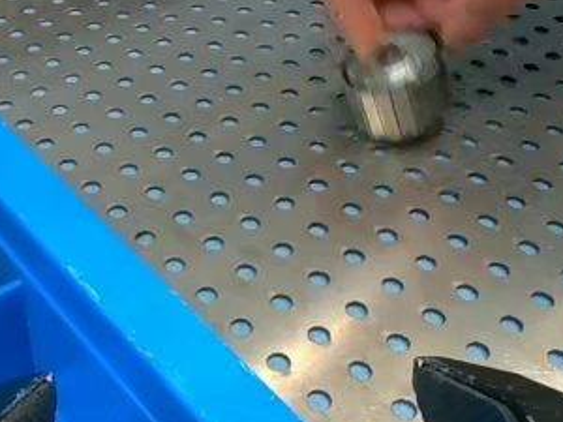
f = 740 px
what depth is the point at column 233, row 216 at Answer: 25.6 cm
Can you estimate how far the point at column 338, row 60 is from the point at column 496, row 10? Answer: 8.8 cm
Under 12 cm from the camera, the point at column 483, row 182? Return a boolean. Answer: False
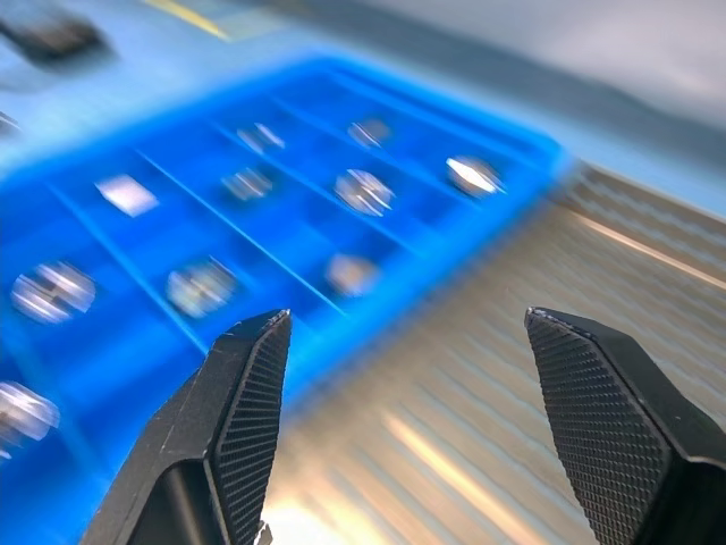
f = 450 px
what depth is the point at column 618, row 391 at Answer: 6.9 cm
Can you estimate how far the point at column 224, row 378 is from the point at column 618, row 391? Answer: 6.2 cm
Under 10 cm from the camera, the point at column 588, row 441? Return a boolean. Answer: True
